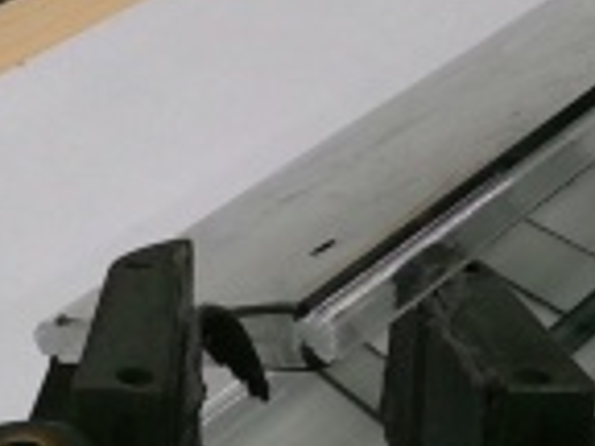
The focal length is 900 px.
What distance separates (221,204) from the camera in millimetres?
291

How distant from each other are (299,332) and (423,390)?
0.52 inches

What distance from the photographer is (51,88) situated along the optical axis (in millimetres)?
355

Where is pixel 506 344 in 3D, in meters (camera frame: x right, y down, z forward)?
(0.018, 0.011, 0.080)

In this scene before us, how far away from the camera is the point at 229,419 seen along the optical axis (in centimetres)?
22.5

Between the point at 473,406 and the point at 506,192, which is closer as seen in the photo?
the point at 473,406

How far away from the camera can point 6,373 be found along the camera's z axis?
0.244 meters

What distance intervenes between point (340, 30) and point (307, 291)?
0.956 ft

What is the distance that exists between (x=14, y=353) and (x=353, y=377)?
3.85 inches

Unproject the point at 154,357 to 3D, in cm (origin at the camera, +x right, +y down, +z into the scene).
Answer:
(-1.3, 1.2, 7.9)

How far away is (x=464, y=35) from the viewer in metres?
0.357

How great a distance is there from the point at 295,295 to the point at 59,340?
0.347 ft

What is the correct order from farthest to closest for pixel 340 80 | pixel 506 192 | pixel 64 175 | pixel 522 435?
pixel 340 80
pixel 64 175
pixel 506 192
pixel 522 435

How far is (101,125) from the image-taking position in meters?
0.332

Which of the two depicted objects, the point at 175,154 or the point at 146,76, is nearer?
the point at 175,154

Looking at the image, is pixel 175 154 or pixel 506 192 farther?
pixel 175 154

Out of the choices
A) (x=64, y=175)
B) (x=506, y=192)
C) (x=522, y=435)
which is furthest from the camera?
(x=64, y=175)

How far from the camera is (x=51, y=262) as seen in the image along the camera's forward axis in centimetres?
27.8

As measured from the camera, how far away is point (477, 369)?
7.7 centimetres

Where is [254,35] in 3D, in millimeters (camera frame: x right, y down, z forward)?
(-18, -76, 372)

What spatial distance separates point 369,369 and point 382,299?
148 mm

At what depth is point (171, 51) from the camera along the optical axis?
0.368 metres

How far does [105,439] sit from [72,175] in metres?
0.249
